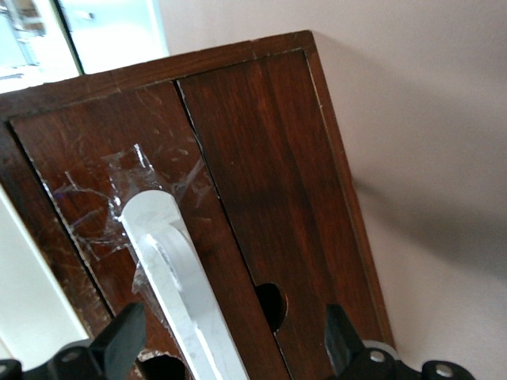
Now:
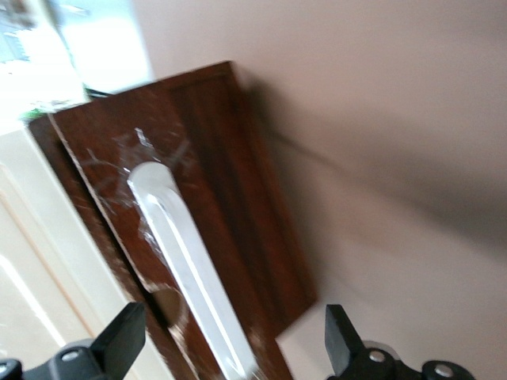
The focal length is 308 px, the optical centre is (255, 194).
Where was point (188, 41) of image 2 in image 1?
[237, 11]
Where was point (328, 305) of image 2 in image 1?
on the gripper
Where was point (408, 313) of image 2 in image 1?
out of view
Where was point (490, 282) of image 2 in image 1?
out of view
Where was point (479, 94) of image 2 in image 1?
out of view
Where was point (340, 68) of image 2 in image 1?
out of view
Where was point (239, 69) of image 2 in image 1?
[327, 43]
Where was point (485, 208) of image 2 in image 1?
out of view
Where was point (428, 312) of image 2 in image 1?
out of view
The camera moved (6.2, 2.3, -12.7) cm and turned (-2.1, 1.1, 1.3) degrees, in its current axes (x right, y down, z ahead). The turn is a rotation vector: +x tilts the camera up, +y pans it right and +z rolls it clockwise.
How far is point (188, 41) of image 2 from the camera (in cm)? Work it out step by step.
Match in image 1: (237, 11)
Lens distortion: small
Without the rotation = (237, 11) rotated by (2.1, -1.1, -1.3) degrees = (226, -4)
Disparity in y = -4 − 41 = -45 px
Pixels from centre = -4 − 194 = -198 px
Depth = (focal length × move down − pixels from centre × move ahead) / disparity = (308 × 2.3 − (-198) × (-12.7)) / (-45) = (708.4 − 2514.6) / (-45) = -1806.2 / (-45) = 40.1 cm
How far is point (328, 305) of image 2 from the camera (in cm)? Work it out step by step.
Match in image 1: it moves with the camera, so can't triangulate
Depth ≈ 14.4 cm
